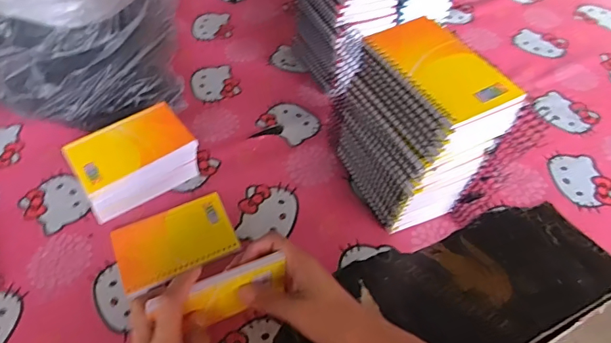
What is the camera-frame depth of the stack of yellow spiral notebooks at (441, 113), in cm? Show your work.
Opposite edges: (467, 45), (358, 197)
Actual size across the line of sight ~ 20.1 cm
Size in pixels = sqrt((467 - 358)**2 + (197 - 45)**2) = 187 px
Focal length ~ 440 px
Depth = focal length * actual size / size in pixels = 440 * 20.1 / 187 = 47.3 cm
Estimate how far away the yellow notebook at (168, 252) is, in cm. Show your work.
Opposite edges: (117, 267), (229, 218)
Actual size across the line of sight ~ 13.7 cm
Size in pixels = sqrt((229 - 117)**2 + (267 - 218)**2) = 122 px
Depth = focal length * actual size / size in pixels = 440 * 13.7 / 122 = 49.4 cm
